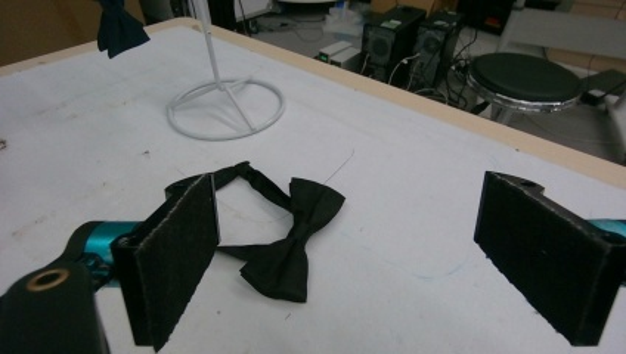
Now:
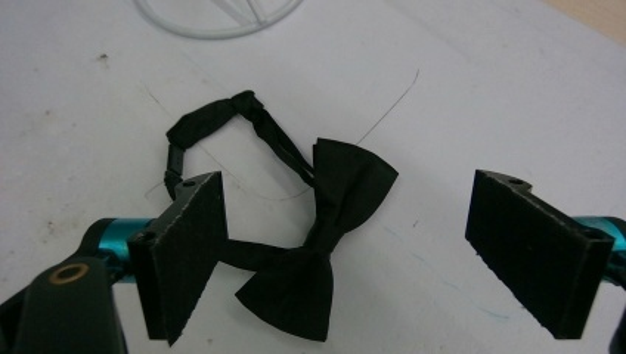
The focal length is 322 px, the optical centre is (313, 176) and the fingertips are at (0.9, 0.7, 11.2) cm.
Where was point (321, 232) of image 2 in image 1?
[298, 227]
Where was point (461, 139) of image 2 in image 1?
[386, 182]
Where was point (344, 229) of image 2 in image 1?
[313, 226]
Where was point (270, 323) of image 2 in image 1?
[264, 294]
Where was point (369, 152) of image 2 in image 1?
[326, 186]
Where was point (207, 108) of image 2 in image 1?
[218, 171]
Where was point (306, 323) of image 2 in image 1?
[290, 287]
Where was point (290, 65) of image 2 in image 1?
[272, 151]
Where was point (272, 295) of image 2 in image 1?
[264, 269]
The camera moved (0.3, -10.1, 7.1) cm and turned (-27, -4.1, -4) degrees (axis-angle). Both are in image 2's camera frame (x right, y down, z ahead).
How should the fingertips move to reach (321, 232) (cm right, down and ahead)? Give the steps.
In image 1: (298, 227)
Lens distortion: small
With the camera's turn undone = (298, 227) rotated by (27, 4.1, 4) degrees = (323, 71)
Disparity in y = 71 - 232 = -161 px
Pixels from centre = 71 - 176 = -105 px
Depth = (focal length * move down - pixels from centre * move ahead) / disparity = (322 * (-10.1) - (-105) * 7.1) / (-161) = (-3252.2 - (-745.5)) / (-161) = -2506.7 / (-161) = 15.6 cm
Right of the camera = (x - centre x) * depth / focal length = (321 - 313) * 15.6 / 322 = 0.4 cm
Down from the camera = (y - centre y) * depth / focal length = (232 - 176) * 15.6 / 322 = 2.7 cm
Offset = (right, down, depth) - fingertips = (0.4, 2.7, 15.6) - (0.9, 0.7, 11.2) = (-0.5, 2.0, 4.4) cm
Would closing now pinch that exact spot? no
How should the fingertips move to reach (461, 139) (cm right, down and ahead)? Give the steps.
In image 1: (386, 182)
Lens distortion: small
With the camera's turn undone = (386, 182) rotated by (27, 4.1, 4) degrees = (426, 25)
Disparity in y = 25 - 139 = -114 px
Pixels from centre = 25 - 176 = -151 px
Depth = (focal length * move down - pixels from centre * move ahead) / disparity = (322 * (-10.1) - (-151) * 7.1) / (-114) = (-3252.2 - (-1072.1)) / (-114) = -2180.1 / (-114) = 19.1 cm
Right of the camera = (x - centre x) * depth / focal length = (461 - 313) * 19.1 / 322 = 8.8 cm
Down from the camera = (y - centre y) * depth / focal length = (139 - 176) * 19.1 / 322 = -2.2 cm
Offset = (right, down, depth) - fingertips = (8.8, -2.2, 19.1) - (0.9, 0.7, 11.2) = (7.9, -2.9, 7.9) cm
Would closing now pinch that exact spot? no
